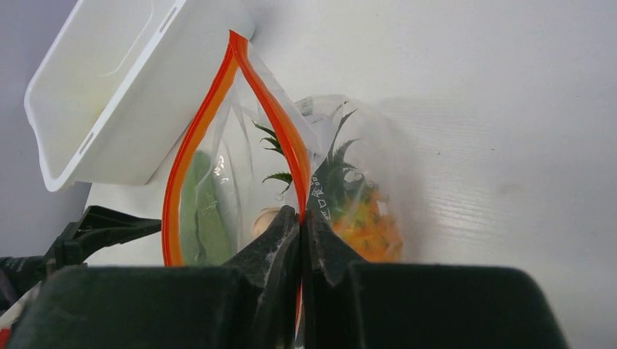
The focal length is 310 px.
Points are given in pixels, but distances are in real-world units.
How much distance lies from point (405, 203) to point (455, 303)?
1.078ft

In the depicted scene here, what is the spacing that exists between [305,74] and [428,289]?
453mm

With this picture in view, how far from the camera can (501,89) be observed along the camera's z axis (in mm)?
323

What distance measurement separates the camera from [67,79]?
626mm

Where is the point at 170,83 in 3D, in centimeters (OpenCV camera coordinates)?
(-20.2, -13.4, 46.7)

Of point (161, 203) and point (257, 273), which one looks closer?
point (257, 273)

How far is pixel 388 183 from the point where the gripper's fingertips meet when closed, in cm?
22.8

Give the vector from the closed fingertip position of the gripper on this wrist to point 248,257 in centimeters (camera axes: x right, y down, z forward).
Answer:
(-1.3, 0.5, -6.3)

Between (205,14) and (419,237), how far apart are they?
0.403m

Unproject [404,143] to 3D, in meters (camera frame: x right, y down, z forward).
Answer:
(0.114, -0.034, 0.361)

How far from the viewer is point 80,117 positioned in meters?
0.643

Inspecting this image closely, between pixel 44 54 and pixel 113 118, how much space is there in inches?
13.99

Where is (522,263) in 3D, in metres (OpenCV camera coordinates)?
(0.197, 0.082, 0.282)

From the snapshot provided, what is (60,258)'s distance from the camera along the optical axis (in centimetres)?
26.2

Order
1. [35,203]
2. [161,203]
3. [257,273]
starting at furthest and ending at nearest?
[35,203] → [161,203] → [257,273]

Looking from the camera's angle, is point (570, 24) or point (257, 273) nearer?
point (257, 273)

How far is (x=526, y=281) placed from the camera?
0.033m

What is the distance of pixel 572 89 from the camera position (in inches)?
11.53

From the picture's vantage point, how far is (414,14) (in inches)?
15.44

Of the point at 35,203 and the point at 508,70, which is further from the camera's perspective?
the point at 35,203

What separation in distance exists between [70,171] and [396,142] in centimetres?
45.0

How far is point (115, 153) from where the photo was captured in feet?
1.568

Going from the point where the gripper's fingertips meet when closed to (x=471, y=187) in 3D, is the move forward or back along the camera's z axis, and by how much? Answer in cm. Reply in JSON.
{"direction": "forward", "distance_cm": 16.8}

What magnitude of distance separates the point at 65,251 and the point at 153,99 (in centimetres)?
26.7

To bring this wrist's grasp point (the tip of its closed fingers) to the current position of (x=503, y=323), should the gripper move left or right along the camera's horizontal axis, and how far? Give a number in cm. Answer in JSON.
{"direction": "right", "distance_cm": 2.2}

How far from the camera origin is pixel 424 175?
0.342 meters

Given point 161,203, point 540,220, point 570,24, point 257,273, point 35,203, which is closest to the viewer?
point 257,273
